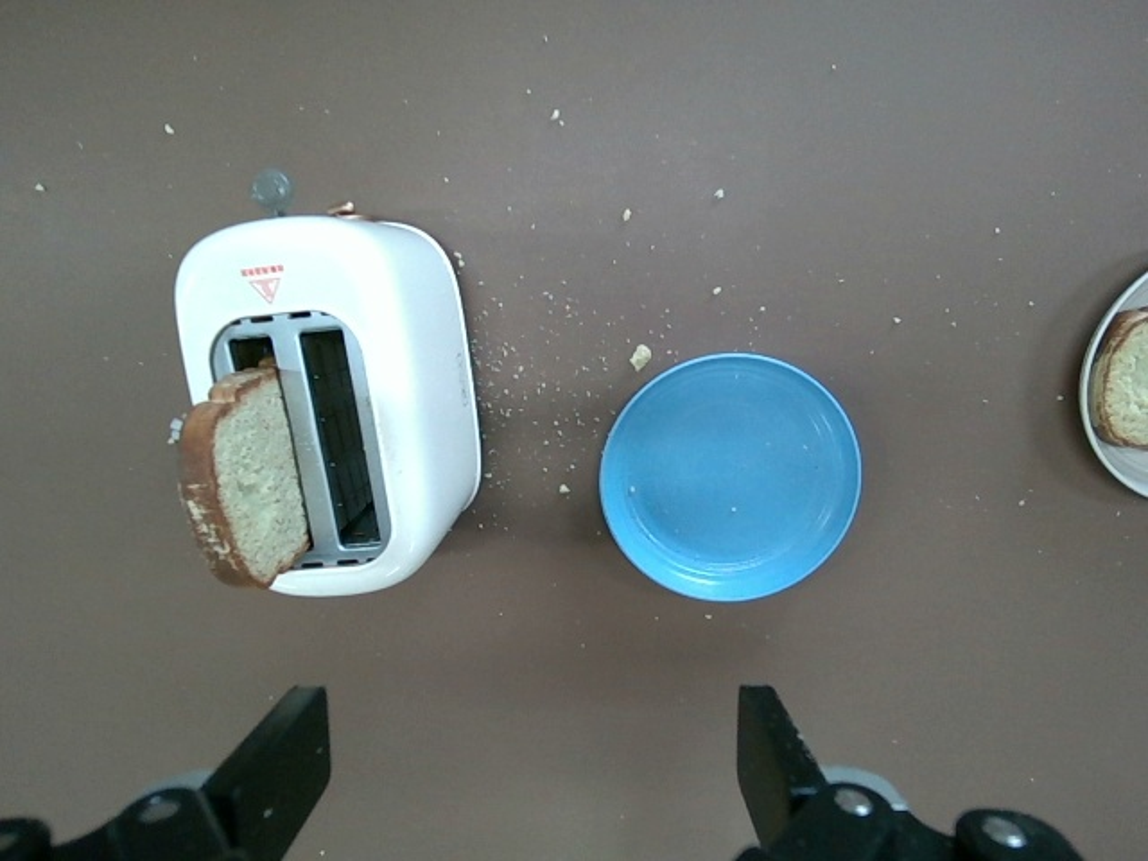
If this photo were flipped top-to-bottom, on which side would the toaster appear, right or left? left
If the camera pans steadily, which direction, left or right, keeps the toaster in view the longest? left
